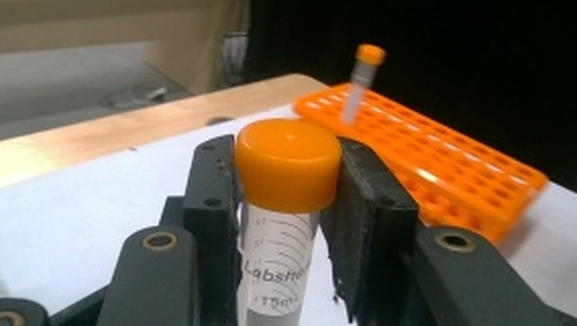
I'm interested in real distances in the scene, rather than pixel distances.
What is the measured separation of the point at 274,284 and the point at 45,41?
1.634 meters

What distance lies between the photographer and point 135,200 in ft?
1.208

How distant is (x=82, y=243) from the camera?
1.027ft

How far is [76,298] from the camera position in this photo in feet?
0.898

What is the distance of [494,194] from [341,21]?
44.28 inches

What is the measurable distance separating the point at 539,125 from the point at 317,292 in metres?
0.884

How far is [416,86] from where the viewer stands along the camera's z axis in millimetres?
1263

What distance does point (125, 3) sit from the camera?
1.569 meters

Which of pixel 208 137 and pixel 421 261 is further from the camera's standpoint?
pixel 208 137

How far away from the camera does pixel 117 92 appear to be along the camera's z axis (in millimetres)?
1981

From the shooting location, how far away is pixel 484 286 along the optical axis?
0.064m

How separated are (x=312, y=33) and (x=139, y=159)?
48.50 inches

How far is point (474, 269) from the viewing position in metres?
0.068

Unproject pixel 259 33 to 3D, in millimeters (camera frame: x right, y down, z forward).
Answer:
(-103, -450, 1544)

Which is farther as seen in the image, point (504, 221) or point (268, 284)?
point (504, 221)

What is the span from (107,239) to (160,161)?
0.388 ft

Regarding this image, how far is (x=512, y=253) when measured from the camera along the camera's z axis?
17.01 inches

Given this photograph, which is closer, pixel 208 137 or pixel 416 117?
pixel 208 137

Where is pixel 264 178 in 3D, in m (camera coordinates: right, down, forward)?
(-0.005, 0.003, 0.090)

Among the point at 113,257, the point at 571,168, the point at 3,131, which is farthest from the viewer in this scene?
the point at 3,131

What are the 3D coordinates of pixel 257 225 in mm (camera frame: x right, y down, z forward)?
(-7, 13, 96)

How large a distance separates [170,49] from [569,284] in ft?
6.651

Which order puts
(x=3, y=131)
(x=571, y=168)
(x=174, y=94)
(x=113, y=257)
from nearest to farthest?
(x=113, y=257), (x=571, y=168), (x=3, y=131), (x=174, y=94)
